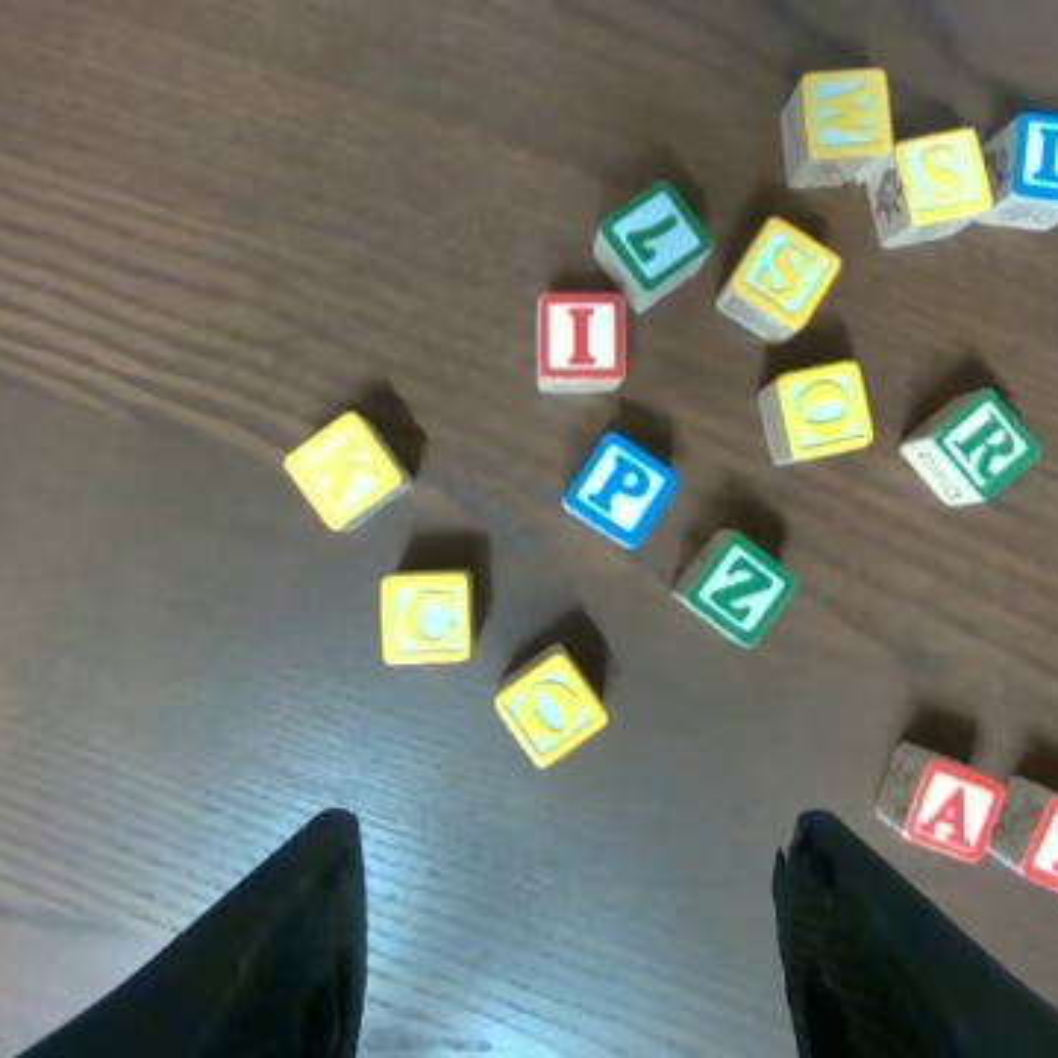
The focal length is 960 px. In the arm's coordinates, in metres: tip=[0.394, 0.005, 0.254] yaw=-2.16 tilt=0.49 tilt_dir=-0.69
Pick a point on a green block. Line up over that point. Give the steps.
Green block: at (739, 586)
Spot straight below the gripper: (520, 645)
Error right in the picture: about 0.074 m
Error up in the picture: about 0.023 m
Picture right, in the arm's axes = (cos(yaw), sin(yaw)) = (cos(-2.16), sin(-2.16)) = (-0.556, -0.831)
Picture up, in the arm's axes = (-sin(yaw), cos(yaw)) = (0.831, -0.556)
Move = error right * picture right + error up * picture up = 0.074 * (-0.556, -0.831) + 0.023 * (0.831, -0.556) = (-0.022, -0.074) m
Target = tip + move = (0.394, 0.005) + (-0.022, -0.074) = (0.372, -0.069) m
Distance to move = sqrt((-0.022)^2 + (-0.074)^2) = 0.077 m
Lined up already (within 0.02 m)? 0.077 >= 0.02, so no
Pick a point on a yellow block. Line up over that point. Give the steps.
Yellow block: at (548, 703)
Spot straight below the gripper: (520, 645)
Error right in the picture: about 0.009 m
Error up in the picture: about -0.018 m
Picture right, in the arm's axes = (cos(yaw), sin(yaw)) = (cos(-2.16), sin(-2.16)) = (-0.556, -0.831)
Picture up, in the arm's axes = (-sin(yaw), cos(yaw)) = (0.831, -0.556)
Move = error right * picture right + error up * picture up = 0.009 * (-0.556, -0.831) + (-0.018) * (0.831, -0.556) = (-0.020, 0.003) m
Target = tip + move = (0.394, 0.005) + (-0.020, 0.003) = (0.374, 0.008) m
Distance to move = sqrt((-0.020)^2 + 0.003^2) = 0.02022 m
Lined up already (within 0.02 m)? 0.02022 >= 0.02, so no
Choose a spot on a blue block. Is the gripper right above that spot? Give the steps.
Blue block: at (621, 495)
Spot straight below the gripper: (520, 645)
Error right in the picture: about 0.033 m
Error up in the picture: about 0.053 m
Picture right, in the arm's axes = (cos(yaw), sin(yaw)) = (cos(-2.16), sin(-2.16)) = (-0.556, -0.831)
Picture up, in the arm's axes = (-sin(yaw), cos(yaw)) = (0.831, -0.556)
Move = error right * picture right + error up * picture up = 0.033 * (-0.556, -0.831) + 0.053 * (0.831, -0.556) = (0.026, -0.057) m
Target = tip + move = (0.394, 0.005) + (0.026, -0.057) = (0.420, -0.052) m
Distance to move = sqrt(0.026^2 + (-0.057)^2) = 0.063 m
Lined up (within 0.02 m)? 0.063 >= 0.02, so no
